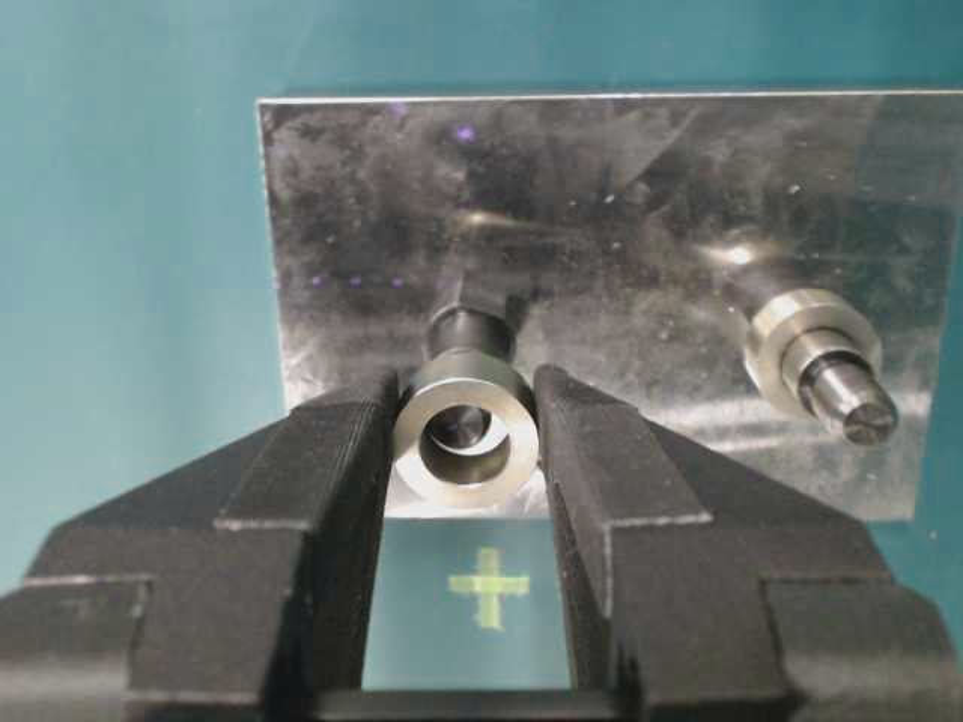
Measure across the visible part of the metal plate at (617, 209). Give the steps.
Actual size ≈ 14.7 cm
Edges: (280, 305), (944, 305)
Size in pixels = 944 - 280 = 664 px
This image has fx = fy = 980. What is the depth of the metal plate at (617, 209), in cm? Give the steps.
Distance from the camera = focal length · actual size / size in pixels = 980 · 14.7 / 664 = 21.7 cm
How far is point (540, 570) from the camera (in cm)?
27.1
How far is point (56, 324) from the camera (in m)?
0.25
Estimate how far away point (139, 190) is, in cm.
23.5
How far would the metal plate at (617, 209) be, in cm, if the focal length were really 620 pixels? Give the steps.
Distance from the camera = focal length · actual size / size in pixels = 620 · 14.7 / 664 = 13.7 cm
